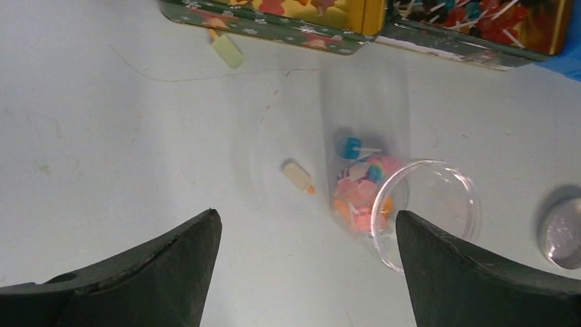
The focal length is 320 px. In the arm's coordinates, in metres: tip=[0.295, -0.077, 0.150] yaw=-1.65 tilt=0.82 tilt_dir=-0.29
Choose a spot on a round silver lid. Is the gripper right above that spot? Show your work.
Round silver lid: pixel (572, 224)
Spot straight below the gripper: (270, 185)
Offset right in the image ≈ 0.357 m
Offset up in the image ≈ -0.055 m
Image right, in the arm's axes = (cos(yaw), sin(yaw)) = (cos(-1.65), sin(-1.65)) = (-0.079, -0.997)
Image up, in the arm's axes = (-sin(yaw), cos(yaw)) = (0.997, -0.079)
Move = offset right × image right + offset up × image up = 0.357 × (-0.079, -0.997) + (-0.055) × (0.997, -0.079) = (-0.083, -0.352) m
Goal = tip + move = (0.295, -0.077) + (-0.083, -0.352) = (0.212, -0.429) m
Length of the move = √((-0.083)² + (-0.352)²) = 0.362 m
Lined up (within 0.02 m)? 0.362 ≥ 0.02, so no
